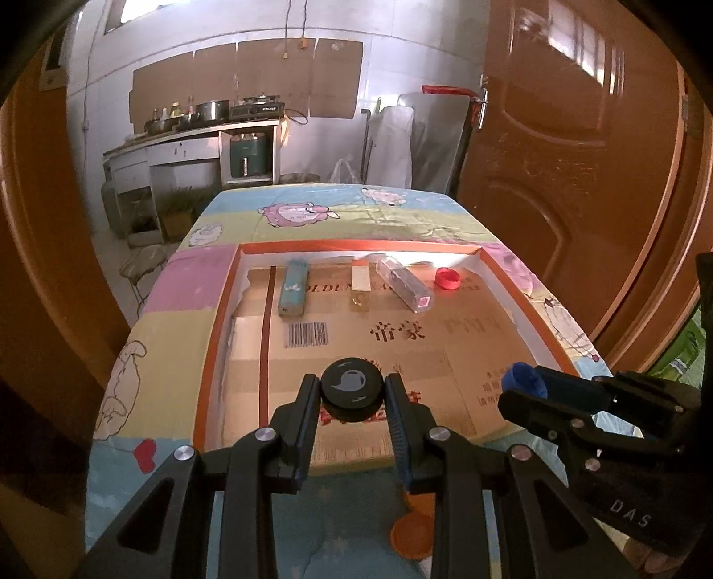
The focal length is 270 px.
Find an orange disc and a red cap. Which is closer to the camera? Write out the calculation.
Orange disc: pixel (411, 535), depth ≈ 11.3 cm
Red cap: pixel (447, 280), depth ≈ 28.9 cm
Compare the depths: 11.3 < 28.9
Closer to the camera: orange disc
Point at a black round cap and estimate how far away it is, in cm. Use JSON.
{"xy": [352, 389], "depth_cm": 11.6}
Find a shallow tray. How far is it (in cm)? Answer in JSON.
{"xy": [219, 331], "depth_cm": 19.3}
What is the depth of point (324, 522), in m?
0.124
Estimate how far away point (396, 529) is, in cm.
11.6
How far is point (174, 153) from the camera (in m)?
1.137
